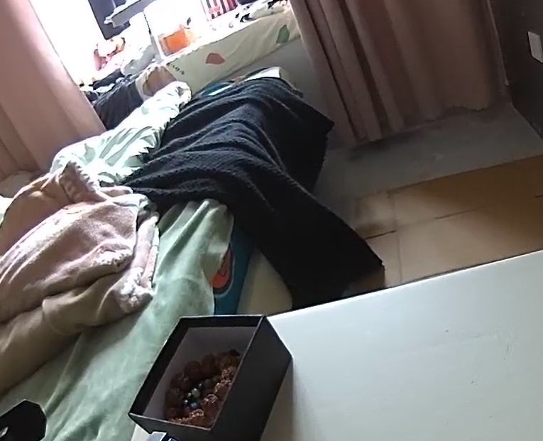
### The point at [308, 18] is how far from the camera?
About 1434 mm

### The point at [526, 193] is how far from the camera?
About 1085 mm

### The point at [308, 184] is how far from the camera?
About 1262 mm

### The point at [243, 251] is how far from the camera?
About 873 mm

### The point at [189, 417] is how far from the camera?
About 337 mm

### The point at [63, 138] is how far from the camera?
About 1884 mm

